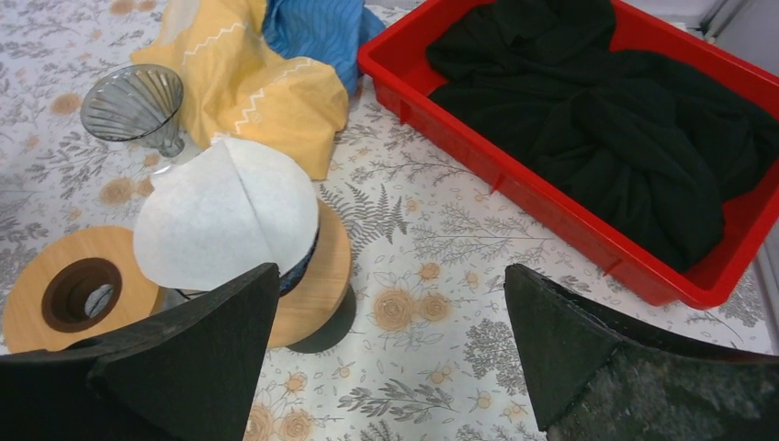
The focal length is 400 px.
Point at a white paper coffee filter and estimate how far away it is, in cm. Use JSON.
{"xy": [228, 218], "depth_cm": 25.8}
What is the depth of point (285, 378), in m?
0.382
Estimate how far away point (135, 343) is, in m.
0.074
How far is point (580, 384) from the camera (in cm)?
9.0
